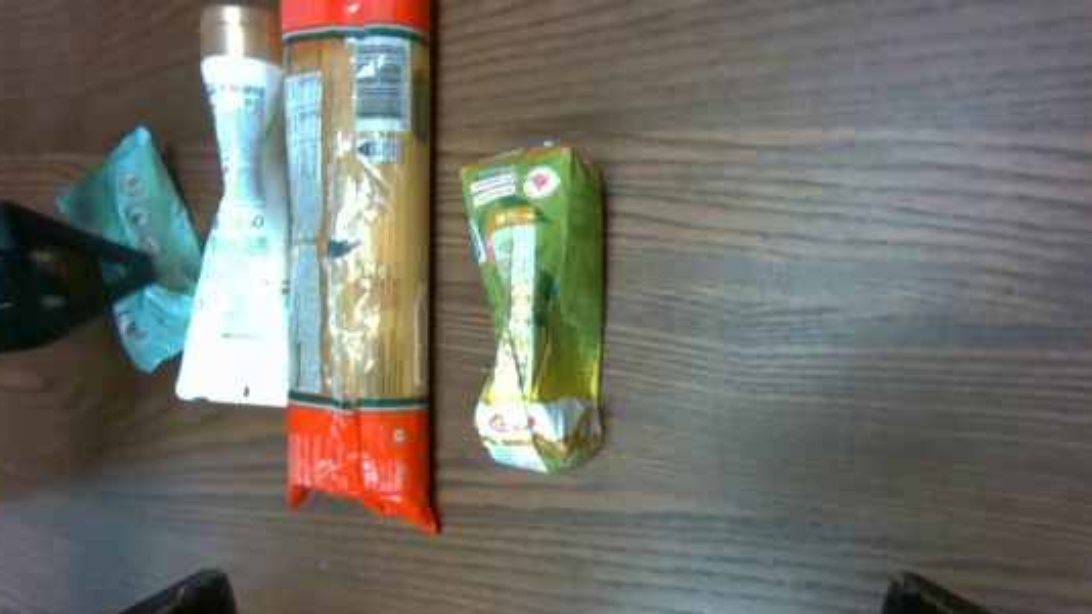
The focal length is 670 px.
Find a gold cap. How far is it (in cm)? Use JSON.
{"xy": [240, 29], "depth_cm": 33.8}
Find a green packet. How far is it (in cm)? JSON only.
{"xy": [530, 187], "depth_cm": 27.6}
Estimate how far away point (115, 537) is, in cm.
46.9
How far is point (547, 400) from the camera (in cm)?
28.1
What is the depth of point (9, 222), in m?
0.293
